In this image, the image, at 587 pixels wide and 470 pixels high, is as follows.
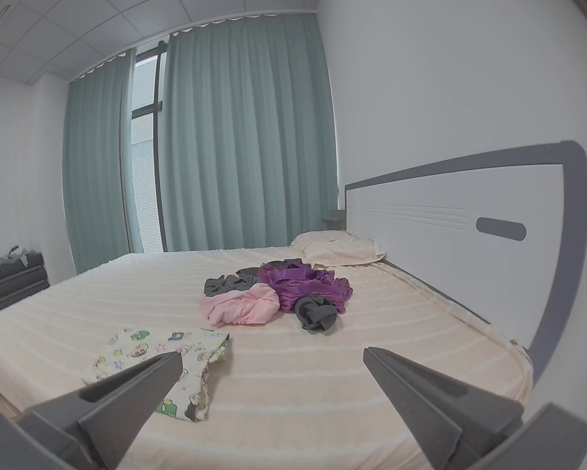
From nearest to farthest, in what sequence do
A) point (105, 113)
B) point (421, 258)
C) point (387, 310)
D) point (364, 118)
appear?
point (387, 310), point (421, 258), point (364, 118), point (105, 113)

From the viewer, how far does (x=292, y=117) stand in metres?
1.76

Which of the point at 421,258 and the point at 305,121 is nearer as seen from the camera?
the point at 421,258

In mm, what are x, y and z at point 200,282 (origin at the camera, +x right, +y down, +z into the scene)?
(-421, 214, 834)

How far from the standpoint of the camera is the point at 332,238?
1257 millimetres

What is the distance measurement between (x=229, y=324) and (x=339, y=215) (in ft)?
4.83

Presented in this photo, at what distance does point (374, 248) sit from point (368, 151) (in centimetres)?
59.8

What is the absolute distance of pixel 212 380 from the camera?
30.6cm

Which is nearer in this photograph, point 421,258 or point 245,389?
point 245,389

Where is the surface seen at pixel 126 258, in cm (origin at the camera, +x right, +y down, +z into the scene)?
(-143.1, 17.2, 135.1)

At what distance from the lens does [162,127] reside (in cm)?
171.6

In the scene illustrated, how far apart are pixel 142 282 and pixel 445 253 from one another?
4.240 feet

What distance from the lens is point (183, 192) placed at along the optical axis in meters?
1.77

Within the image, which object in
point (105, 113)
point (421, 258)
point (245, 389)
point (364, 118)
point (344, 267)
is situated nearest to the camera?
point (245, 389)

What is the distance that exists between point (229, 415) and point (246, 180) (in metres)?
1.79

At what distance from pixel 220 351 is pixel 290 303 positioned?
0.26 metres

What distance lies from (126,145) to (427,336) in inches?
108.27

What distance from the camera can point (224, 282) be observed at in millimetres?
646

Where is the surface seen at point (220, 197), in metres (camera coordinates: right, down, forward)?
(-0.683, -0.367, 1.800)

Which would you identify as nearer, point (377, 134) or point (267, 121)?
point (377, 134)

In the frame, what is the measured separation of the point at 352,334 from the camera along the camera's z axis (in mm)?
465

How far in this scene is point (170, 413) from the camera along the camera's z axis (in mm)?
209

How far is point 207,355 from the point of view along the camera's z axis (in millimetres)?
325
